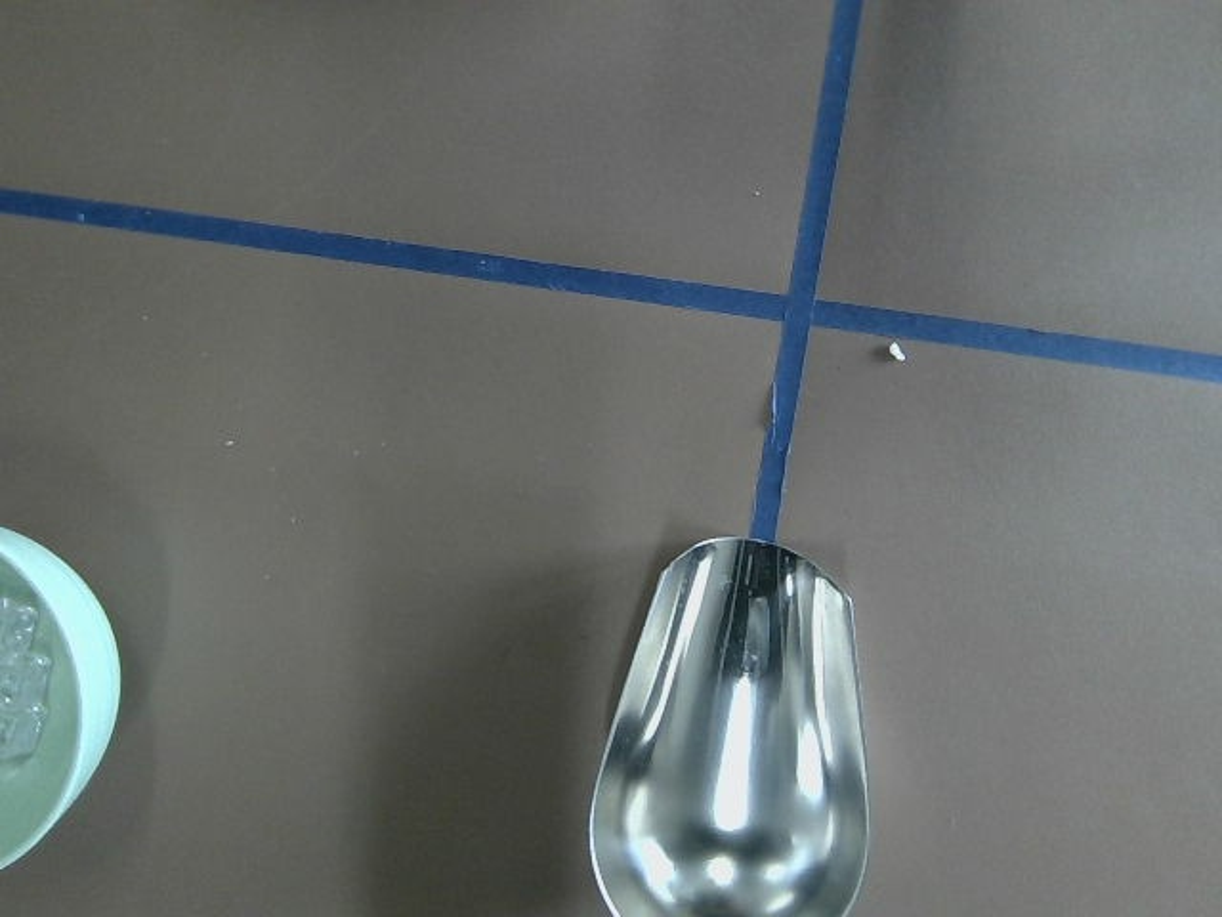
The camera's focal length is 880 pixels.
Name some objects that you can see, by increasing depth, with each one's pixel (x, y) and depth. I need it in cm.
1. pale green bowl: [75, 631], 31.9 cm
2. clear ice cube: [21, 730], 35.1 cm
3. clear ice cube: [23, 679], 35.7 cm
4. clear ice cube: [18, 621], 35.8 cm

